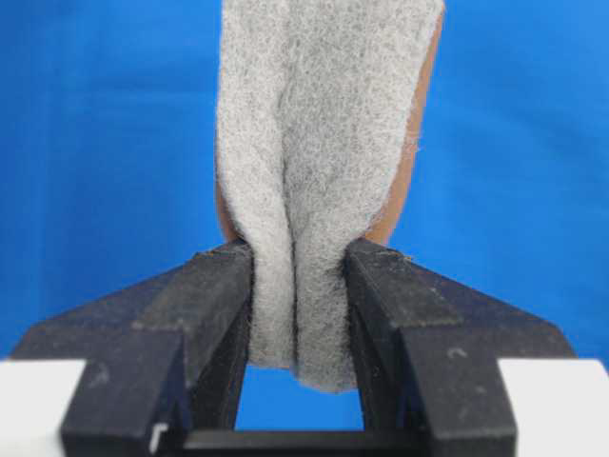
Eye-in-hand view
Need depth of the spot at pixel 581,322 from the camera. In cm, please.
26.3 centimetres from the camera.
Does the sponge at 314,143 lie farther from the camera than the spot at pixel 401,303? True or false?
True.
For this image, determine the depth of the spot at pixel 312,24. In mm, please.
134 millimetres.
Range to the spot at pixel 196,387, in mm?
About 102 millimetres.
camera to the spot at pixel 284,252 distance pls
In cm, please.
Roughly 14.7 centimetres.
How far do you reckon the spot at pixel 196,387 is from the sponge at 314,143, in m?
Just about 0.064 metres.
